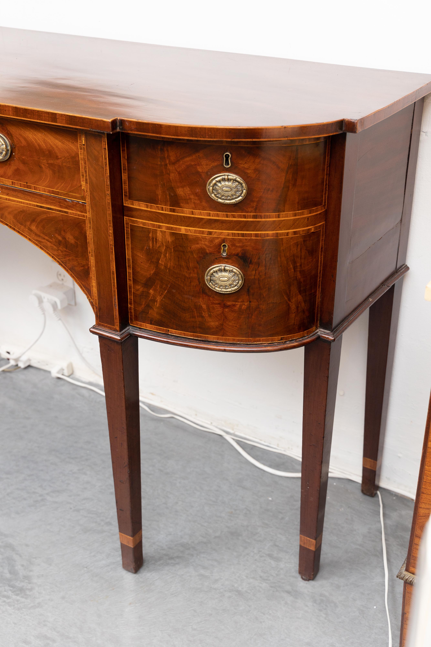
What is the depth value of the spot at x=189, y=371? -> about 263 centimetres
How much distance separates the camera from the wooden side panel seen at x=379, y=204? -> about 191 centimetres
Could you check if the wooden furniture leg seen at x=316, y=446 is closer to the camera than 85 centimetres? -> no
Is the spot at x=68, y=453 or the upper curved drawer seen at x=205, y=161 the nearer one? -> the upper curved drawer seen at x=205, y=161
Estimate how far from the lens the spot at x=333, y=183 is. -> about 173 centimetres
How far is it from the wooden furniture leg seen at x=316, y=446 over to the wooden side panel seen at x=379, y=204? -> about 50 centimetres
